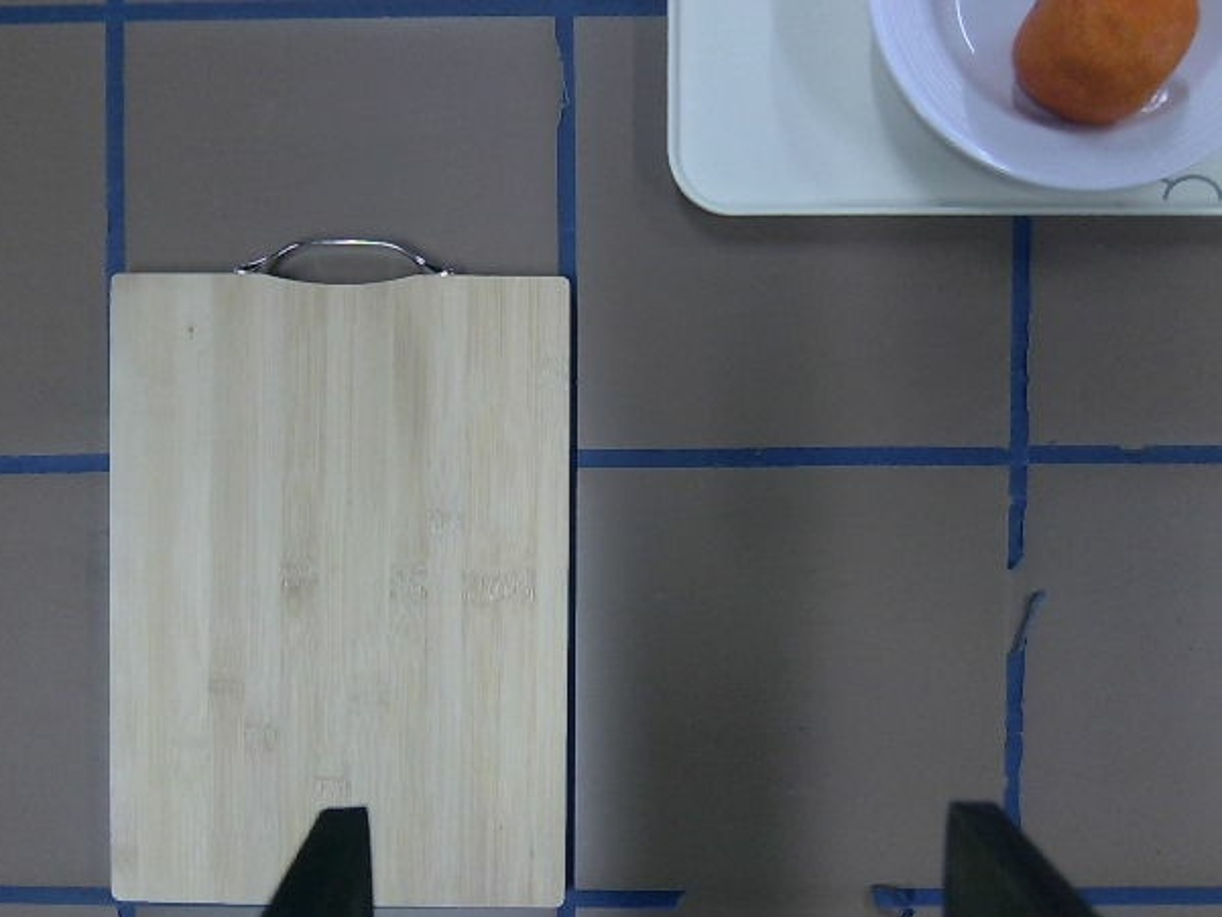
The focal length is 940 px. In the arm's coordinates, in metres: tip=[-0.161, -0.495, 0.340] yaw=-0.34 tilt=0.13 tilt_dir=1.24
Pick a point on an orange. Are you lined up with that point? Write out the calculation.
Orange: pixel (1092, 59)
Where the gripper would land: (607, 611)
Gap right in the picture ≈ 0.230 m
Gap up in the picture ≈ 0.261 m
Picture right, in the arm's axes = (cos(yaw), sin(yaw)) = (cos(-0.34), sin(-0.34)) = (0.943, -0.333)
Picture up, in the arm's axes = (-sin(yaw), cos(yaw)) = (0.333, 0.943)
Move = gap right × picture right + gap up × picture up = 0.230 × (0.943, -0.333) + 0.261 × (0.333, 0.943) = (0.304, 0.170) m
Target = tip + move = (-0.161, -0.495) + (0.304, 0.170) = (0.143, -0.325) m
Distance to move = √(0.304² + 0.170²) = 0.348 m
Lined up (within 0.02 m)? 0.348 ≥ 0.02, so no
